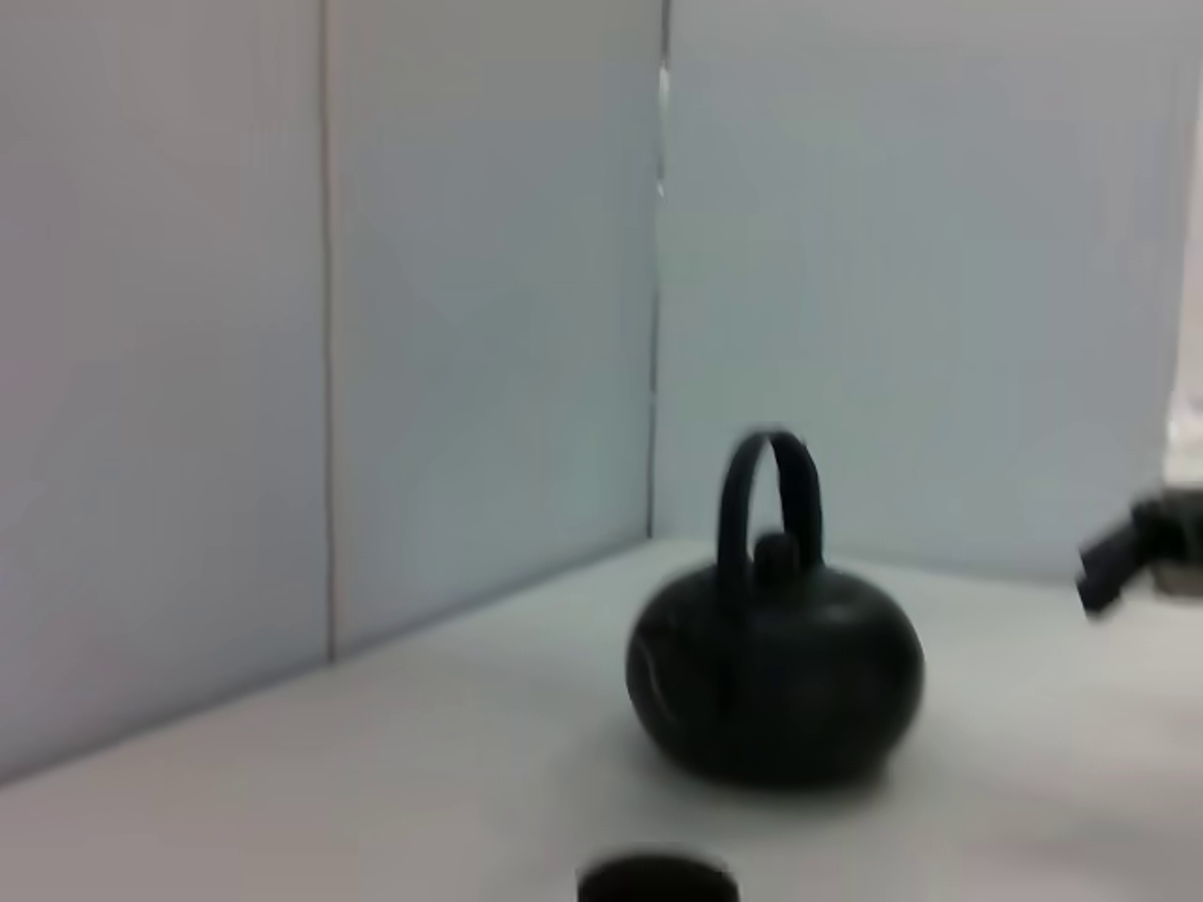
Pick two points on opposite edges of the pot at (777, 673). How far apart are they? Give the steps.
Actual span ≈ 11.4 cm
Edge pixels: (688, 571), (918, 706)
Span in pixels = √((918 − 688)² + (706 − 571)²) = 267 px
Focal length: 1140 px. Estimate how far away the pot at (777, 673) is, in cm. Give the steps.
Depth = focal length × actual span ÷ span in pixels = 1140 × 11.4 ÷ 267 = 48.7 cm
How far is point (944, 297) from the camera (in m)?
0.872
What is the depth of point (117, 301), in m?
0.529
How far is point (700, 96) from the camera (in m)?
0.948
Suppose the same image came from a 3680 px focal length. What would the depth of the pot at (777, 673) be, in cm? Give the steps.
Depth = focal length × actual span ÷ span in pixels = 3680 × 11.4 ÷ 267 = 157.1 cm
